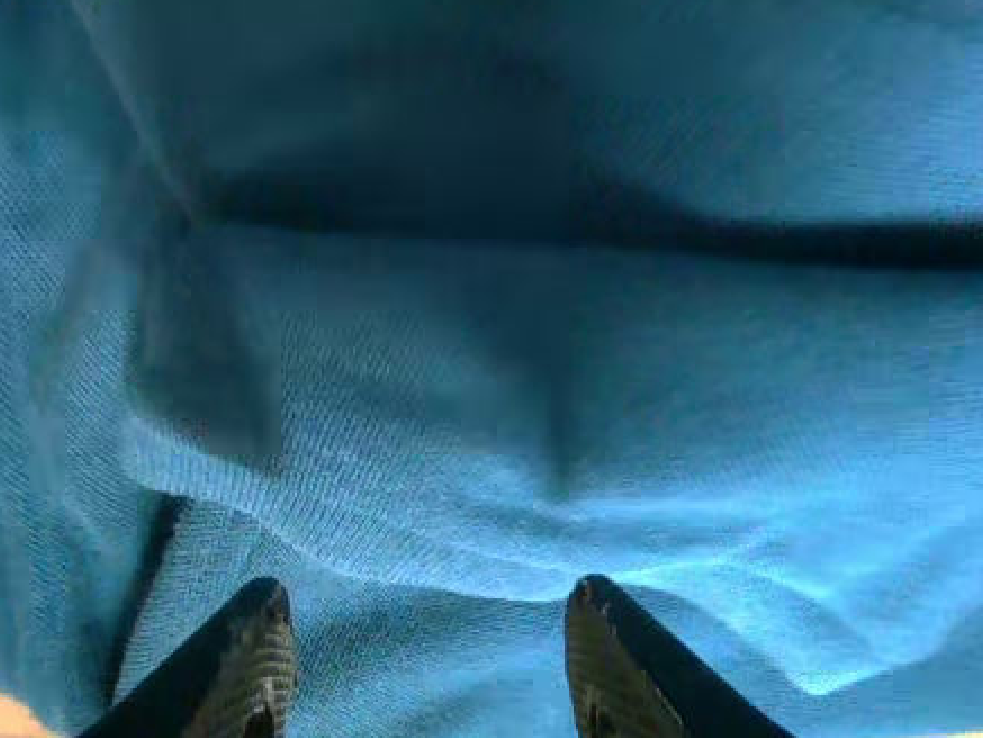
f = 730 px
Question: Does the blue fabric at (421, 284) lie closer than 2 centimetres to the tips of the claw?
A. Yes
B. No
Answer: B.

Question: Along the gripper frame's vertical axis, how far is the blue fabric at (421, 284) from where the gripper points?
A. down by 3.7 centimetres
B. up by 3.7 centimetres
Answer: B.

